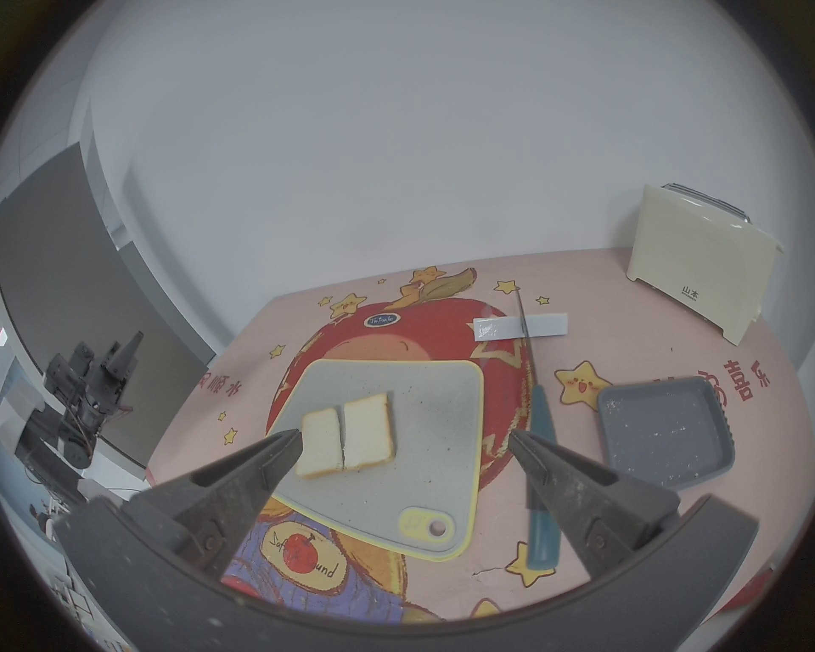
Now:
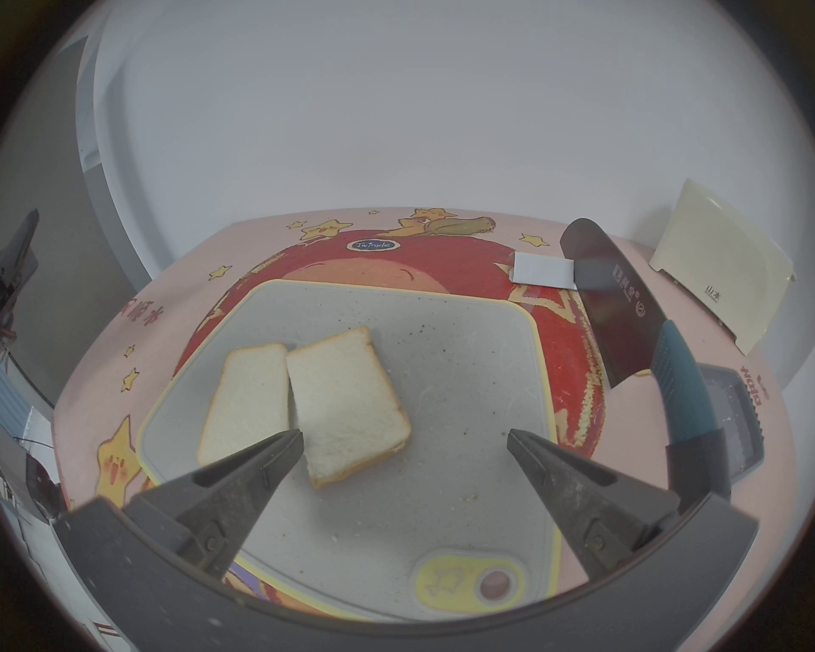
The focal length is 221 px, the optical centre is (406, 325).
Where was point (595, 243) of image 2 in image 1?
moved
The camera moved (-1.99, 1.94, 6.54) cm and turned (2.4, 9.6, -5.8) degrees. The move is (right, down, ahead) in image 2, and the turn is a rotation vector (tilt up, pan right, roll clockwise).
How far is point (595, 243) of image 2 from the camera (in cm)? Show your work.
Same point in image 1: it moved, so can't triangulate
Depth by eye ≈ 12.9 cm
